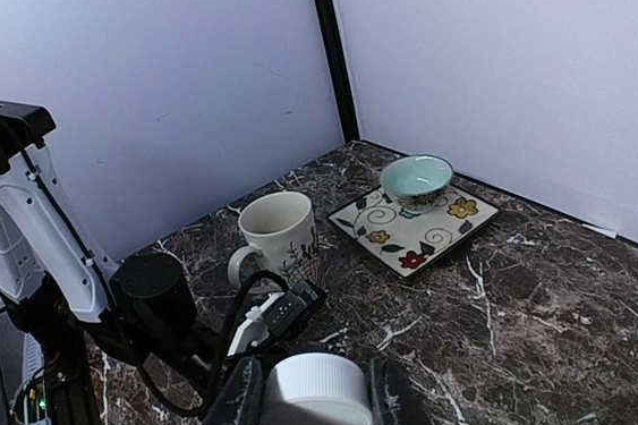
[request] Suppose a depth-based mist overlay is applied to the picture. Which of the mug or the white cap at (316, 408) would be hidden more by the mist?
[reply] the mug
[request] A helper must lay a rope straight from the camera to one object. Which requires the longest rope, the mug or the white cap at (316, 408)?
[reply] the mug
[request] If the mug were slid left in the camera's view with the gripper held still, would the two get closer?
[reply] no
